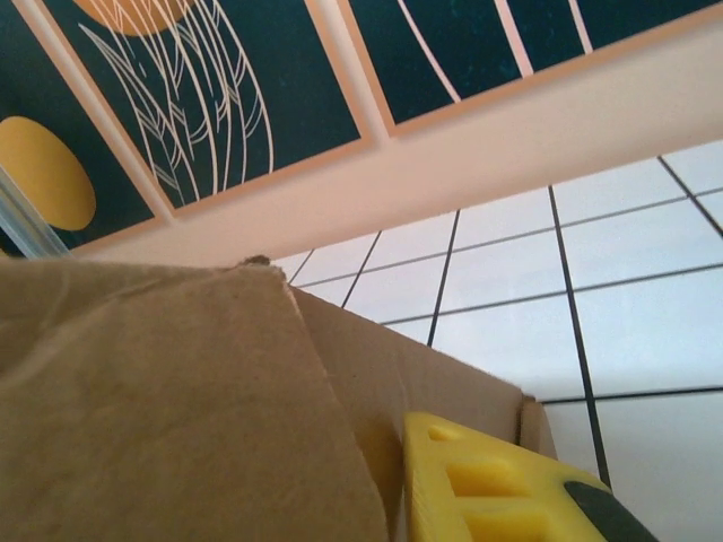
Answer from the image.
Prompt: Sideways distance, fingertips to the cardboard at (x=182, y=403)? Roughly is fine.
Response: That's 2cm to the left.

